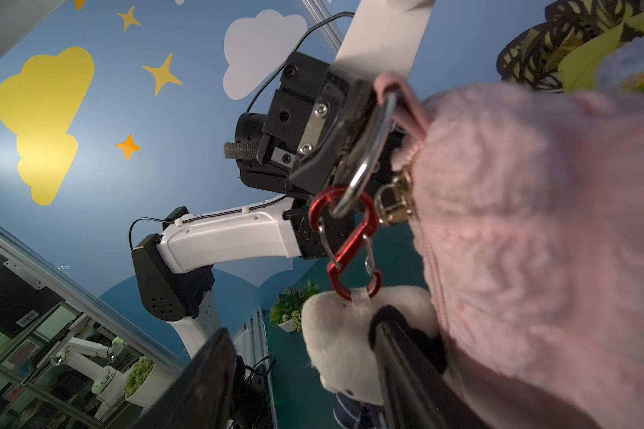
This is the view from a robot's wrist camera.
The fingertips will meet the red carabiner at column 348, row 255 after a gripper-frame move of 0.8 inches right, 0.5 inches up and 1.4 inches forward.
